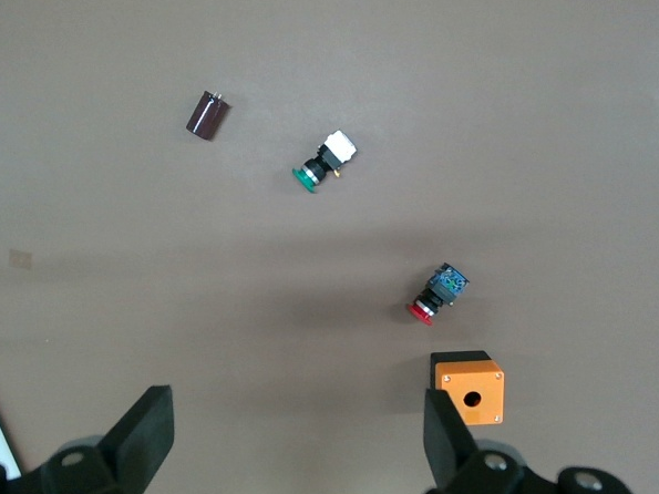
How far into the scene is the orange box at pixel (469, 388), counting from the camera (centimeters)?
53.2 centimeters

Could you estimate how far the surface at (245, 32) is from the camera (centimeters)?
51.1 centimeters

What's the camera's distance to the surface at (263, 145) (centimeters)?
53.6 centimeters

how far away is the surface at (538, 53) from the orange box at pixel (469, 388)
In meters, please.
0.419 meters

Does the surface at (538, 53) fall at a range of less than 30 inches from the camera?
yep

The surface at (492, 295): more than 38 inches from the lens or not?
nope

